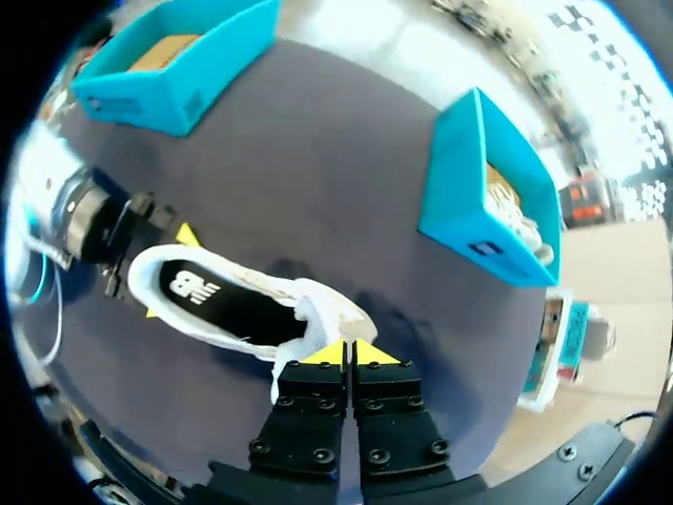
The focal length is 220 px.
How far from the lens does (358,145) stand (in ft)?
1.090

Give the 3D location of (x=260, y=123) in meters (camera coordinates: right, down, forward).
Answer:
(-0.142, -0.209, 0.277)

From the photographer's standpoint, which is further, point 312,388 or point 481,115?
point 481,115

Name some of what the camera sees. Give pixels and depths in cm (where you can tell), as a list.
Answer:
- black insole (210, 299): 21.0 cm
- white tongue (307, 342)

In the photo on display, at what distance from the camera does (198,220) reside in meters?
0.242

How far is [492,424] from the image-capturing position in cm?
44.0

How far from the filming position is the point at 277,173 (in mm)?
284

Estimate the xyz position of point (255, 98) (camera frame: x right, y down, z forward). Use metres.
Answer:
(-0.162, -0.269, 0.274)

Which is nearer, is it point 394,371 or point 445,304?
point 394,371

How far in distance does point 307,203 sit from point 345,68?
32.9 centimetres

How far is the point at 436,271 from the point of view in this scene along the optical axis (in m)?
0.369

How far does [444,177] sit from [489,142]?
0.797 ft

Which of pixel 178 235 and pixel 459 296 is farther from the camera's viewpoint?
pixel 459 296

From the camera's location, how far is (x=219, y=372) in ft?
0.771

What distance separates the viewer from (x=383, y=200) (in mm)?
340

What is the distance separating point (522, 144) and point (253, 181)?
0.569 metres

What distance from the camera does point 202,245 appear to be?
24.3 cm

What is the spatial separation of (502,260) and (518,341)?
35.3cm
